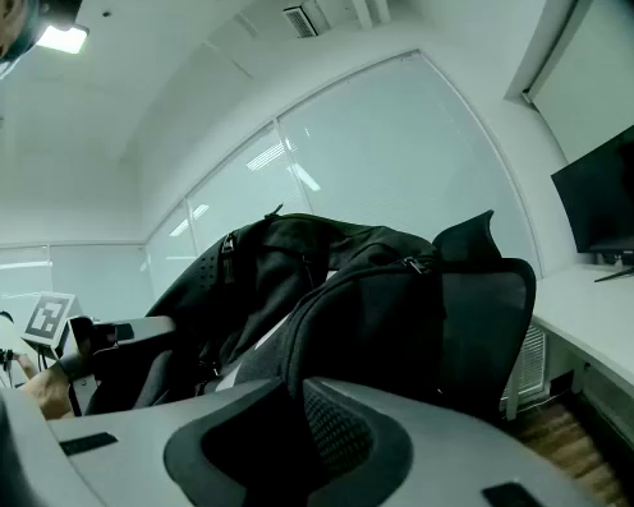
* **foreground pick, the point at x=363, y=106 vs the point at x=211, y=129:** point at x=363, y=106
* **Distance (the point at x=211, y=129, the point at x=272, y=202) (metres):** 1.20
* **the point at x=136, y=290 camera depth (metres):** 1.84
* **which nearer the point at x=358, y=196 or the point at x=230, y=115:** point at x=358, y=196
